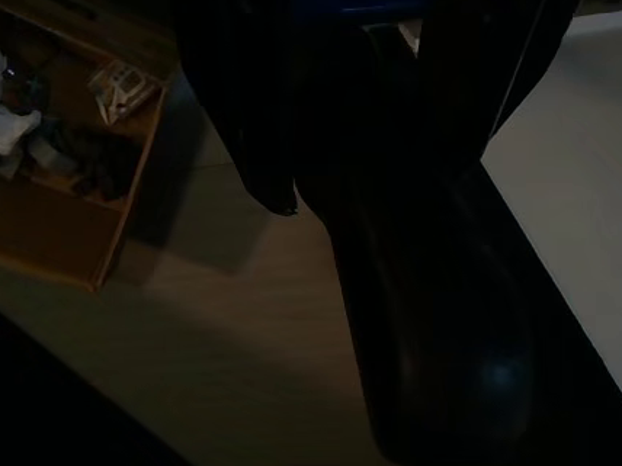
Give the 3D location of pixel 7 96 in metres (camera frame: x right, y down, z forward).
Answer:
(-0.338, -0.151, 0.646)

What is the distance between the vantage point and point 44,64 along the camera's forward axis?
0.668m

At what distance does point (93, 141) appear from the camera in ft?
2.263

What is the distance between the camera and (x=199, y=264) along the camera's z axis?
2.774 ft

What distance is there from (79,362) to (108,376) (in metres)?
0.055

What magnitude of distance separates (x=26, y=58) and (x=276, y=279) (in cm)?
42.9

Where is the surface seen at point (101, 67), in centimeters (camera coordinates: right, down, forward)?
(-24.3, -19.0, 67.7)

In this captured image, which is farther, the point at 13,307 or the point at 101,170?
the point at 13,307

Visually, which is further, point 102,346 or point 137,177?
point 102,346

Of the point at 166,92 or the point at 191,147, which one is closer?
the point at 166,92

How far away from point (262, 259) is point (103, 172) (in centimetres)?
25.7

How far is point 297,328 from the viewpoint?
0.909 m

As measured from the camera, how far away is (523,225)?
14.10 inches

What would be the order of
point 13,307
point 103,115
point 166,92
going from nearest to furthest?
point 166,92
point 103,115
point 13,307

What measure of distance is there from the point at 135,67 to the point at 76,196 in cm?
26.0

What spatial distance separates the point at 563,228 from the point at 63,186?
59.6cm

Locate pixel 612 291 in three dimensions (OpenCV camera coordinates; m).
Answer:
(0.156, 0.031, 0.304)

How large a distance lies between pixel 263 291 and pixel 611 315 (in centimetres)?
62.4

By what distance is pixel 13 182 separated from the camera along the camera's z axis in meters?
0.710

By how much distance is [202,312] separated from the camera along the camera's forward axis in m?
0.890

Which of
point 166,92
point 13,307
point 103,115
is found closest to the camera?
point 166,92

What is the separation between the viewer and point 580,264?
32.4 cm

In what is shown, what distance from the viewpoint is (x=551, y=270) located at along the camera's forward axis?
0.322 m
